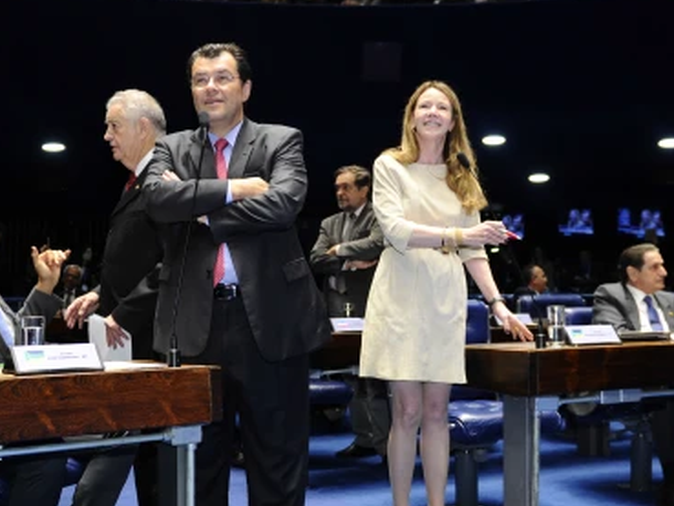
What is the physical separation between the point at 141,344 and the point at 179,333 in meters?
0.41

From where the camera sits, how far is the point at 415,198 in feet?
10.2

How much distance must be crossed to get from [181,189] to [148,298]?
1.76ft

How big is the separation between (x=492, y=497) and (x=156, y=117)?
2.28 m

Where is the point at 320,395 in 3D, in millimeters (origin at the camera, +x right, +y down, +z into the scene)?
(-83, 712, 4651)

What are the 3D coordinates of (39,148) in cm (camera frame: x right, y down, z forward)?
(-366, -127, 1150)

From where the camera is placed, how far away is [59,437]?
2.09 meters

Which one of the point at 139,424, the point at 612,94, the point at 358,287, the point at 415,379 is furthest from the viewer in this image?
the point at 612,94

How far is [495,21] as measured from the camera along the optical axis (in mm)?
10611

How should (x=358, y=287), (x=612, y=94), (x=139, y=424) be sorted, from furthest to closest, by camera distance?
(x=612, y=94), (x=358, y=287), (x=139, y=424)

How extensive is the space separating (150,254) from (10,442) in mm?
970

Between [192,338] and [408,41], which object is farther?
[408,41]

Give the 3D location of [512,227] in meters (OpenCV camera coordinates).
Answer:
(2.51, -0.36, 13.55)

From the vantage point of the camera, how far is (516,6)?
1054cm

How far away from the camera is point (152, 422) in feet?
7.15

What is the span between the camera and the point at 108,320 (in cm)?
282

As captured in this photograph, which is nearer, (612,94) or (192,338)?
(192,338)

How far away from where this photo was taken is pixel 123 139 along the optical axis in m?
2.95

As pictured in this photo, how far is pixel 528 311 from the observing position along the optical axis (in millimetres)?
6000

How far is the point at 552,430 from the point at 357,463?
5.19 feet

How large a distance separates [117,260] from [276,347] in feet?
2.28

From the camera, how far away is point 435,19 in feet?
35.2

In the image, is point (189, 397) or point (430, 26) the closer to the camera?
point (189, 397)
